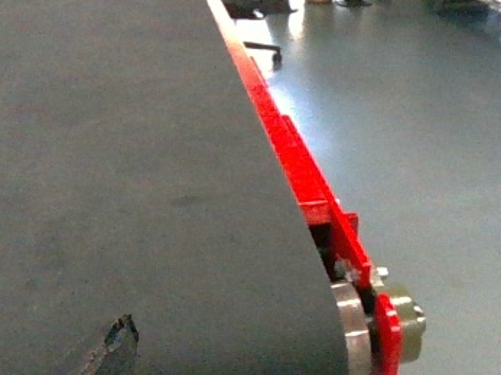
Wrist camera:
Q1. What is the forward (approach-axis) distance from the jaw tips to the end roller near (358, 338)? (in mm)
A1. 254

